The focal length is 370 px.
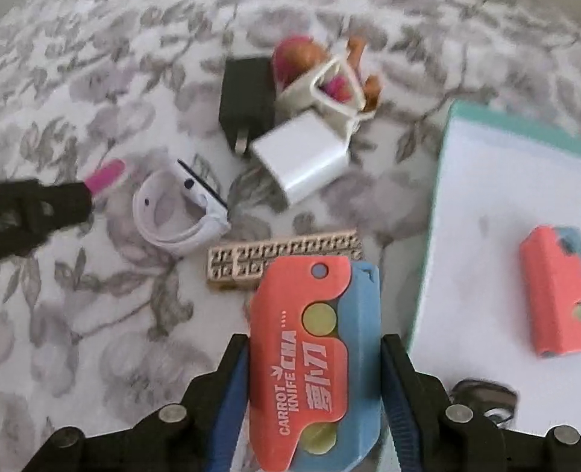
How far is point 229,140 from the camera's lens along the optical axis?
218mm

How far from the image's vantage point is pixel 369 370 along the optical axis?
0.337 ft

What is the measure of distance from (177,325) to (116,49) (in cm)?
29.7

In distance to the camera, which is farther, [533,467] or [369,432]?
[369,432]

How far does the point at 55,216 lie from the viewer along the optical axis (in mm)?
125

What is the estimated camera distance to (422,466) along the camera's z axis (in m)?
0.061

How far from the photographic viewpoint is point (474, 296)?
17.2 cm

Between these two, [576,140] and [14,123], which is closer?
[576,140]

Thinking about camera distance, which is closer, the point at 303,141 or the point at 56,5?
the point at 303,141

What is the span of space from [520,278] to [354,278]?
4.81 inches

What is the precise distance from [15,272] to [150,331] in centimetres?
13.2

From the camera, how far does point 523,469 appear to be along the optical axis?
0.187ft

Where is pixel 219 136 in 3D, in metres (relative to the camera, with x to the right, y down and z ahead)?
(-0.049, -0.067, 0.241)

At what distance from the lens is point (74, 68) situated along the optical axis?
0.320m

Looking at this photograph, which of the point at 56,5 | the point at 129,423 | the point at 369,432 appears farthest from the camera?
the point at 56,5

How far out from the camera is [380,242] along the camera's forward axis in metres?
0.195

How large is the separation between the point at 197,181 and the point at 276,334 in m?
0.111

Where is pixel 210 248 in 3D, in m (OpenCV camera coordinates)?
(-0.041, 0.006, 0.190)

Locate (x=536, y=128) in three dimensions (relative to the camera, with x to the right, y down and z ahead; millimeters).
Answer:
(147, -67, 181)

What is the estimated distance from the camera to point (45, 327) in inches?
7.76

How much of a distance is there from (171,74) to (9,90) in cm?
26.1

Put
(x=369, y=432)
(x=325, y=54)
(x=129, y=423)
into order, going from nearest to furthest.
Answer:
(x=369, y=432) → (x=129, y=423) → (x=325, y=54)

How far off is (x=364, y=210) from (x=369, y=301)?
10.2 centimetres
